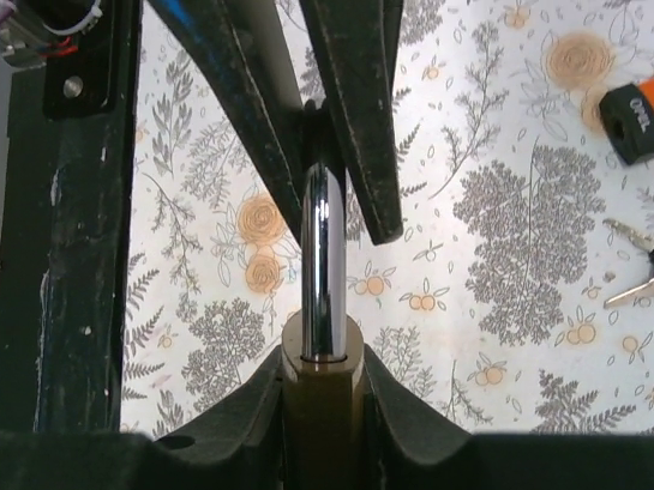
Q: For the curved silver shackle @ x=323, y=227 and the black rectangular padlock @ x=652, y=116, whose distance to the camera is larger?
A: the black rectangular padlock
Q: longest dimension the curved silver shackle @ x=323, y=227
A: ~35 millimetres
